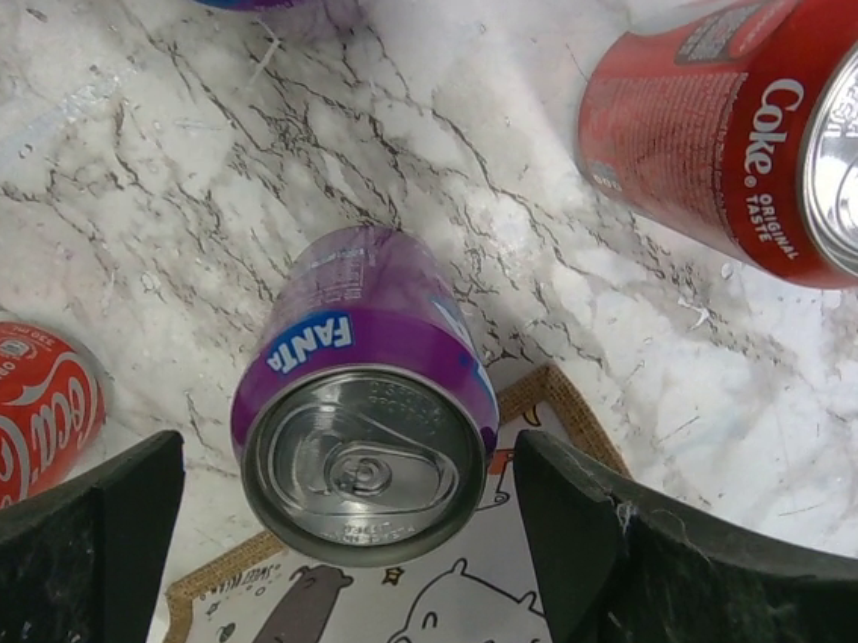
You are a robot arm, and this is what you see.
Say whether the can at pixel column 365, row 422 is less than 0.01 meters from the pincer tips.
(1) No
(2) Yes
(1) No
